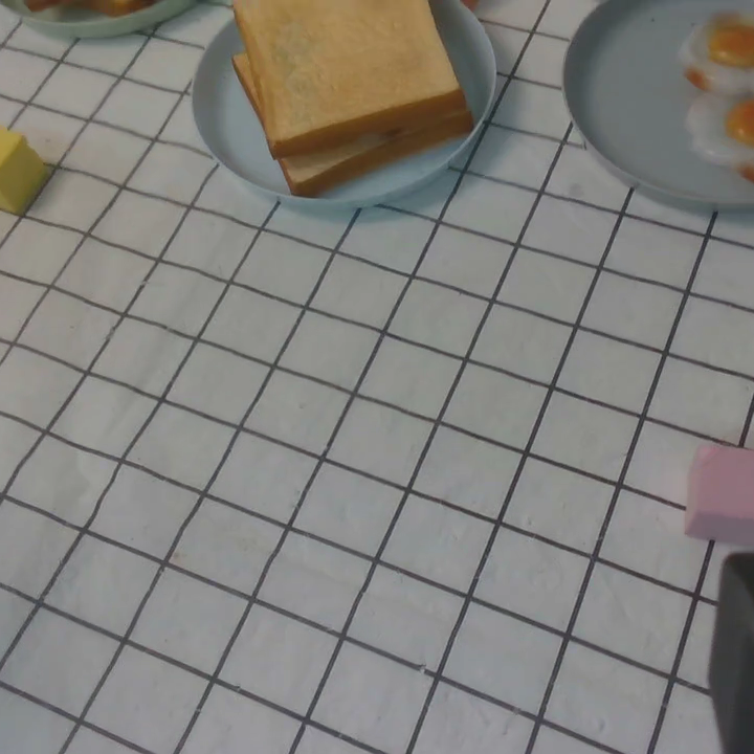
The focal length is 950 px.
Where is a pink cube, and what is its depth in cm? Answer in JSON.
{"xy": [735, 480], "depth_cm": 42.4}
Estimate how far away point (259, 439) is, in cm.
49.7
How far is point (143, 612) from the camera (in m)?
0.461
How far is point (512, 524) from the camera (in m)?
0.463
